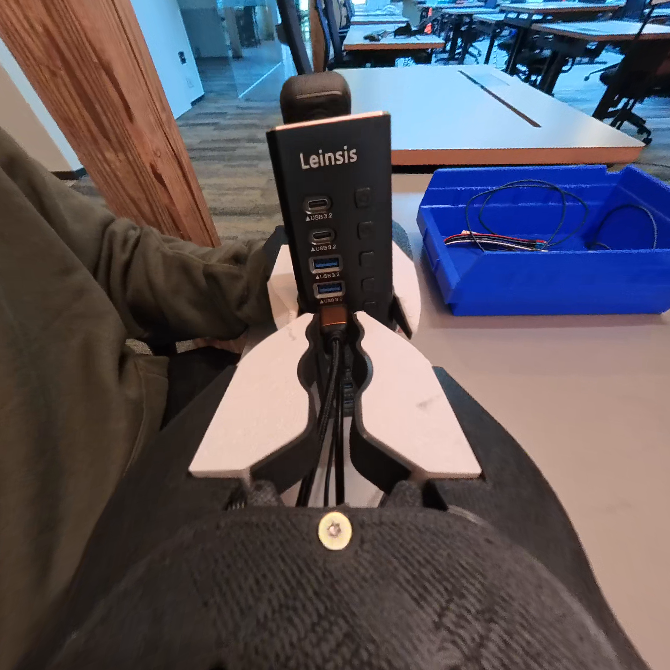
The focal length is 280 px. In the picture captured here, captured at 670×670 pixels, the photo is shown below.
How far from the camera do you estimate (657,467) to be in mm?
244

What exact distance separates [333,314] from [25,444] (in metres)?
0.217

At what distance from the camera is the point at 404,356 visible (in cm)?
10.0

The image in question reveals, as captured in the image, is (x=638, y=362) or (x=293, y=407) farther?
(x=638, y=362)

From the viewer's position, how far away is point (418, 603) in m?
0.042

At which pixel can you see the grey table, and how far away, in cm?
(543, 399), 28.7 cm

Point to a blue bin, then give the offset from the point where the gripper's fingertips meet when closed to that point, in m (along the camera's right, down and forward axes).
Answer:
(543, 286), offset (0.234, -0.046, 0.170)

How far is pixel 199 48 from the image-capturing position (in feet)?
13.580

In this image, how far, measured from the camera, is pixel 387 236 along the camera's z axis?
12.8cm

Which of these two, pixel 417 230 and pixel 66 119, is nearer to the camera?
pixel 417 230

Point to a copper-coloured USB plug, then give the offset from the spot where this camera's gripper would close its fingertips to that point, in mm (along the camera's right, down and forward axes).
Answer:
[333, 318], offset (-1, -1, -1)

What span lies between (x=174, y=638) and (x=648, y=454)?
14.71 inches

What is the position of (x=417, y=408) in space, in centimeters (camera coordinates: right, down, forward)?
(2.3, 2.1, 7.9)

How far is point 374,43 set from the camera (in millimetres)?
2098

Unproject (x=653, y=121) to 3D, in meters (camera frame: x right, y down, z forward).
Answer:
(3.528, -2.367, 3.118)

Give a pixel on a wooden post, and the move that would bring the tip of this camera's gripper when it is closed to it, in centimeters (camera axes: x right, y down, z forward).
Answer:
(109, 109), offset (-45.0, -44.2, 41.5)

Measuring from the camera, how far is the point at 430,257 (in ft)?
1.313

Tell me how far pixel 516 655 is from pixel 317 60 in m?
4.922

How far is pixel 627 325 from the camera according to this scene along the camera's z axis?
0.348m

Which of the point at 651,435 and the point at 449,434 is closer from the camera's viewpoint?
the point at 449,434

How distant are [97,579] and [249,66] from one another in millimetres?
6340
